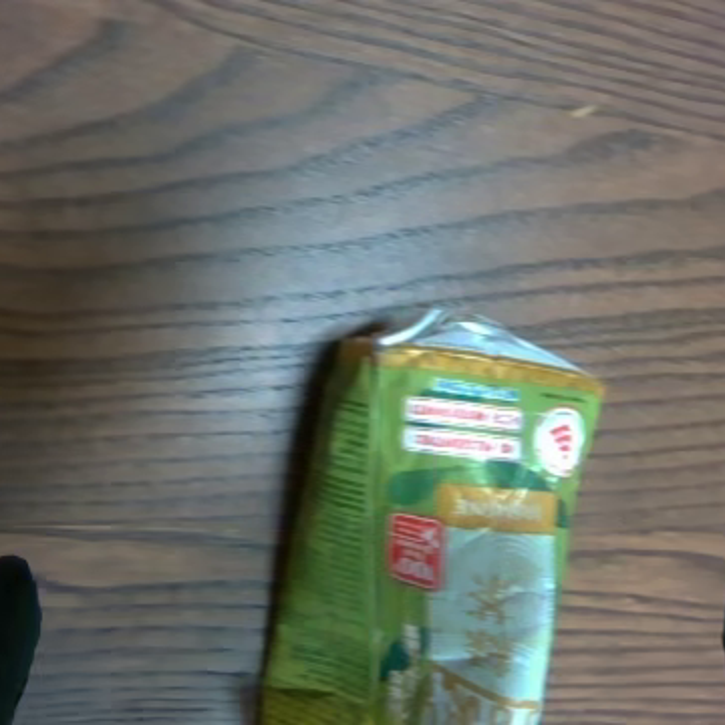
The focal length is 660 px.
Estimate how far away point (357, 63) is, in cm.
16.9
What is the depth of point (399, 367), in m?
0.13
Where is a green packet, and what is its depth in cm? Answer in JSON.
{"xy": [411, 637], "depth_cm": 13.8}
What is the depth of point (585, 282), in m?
0.19
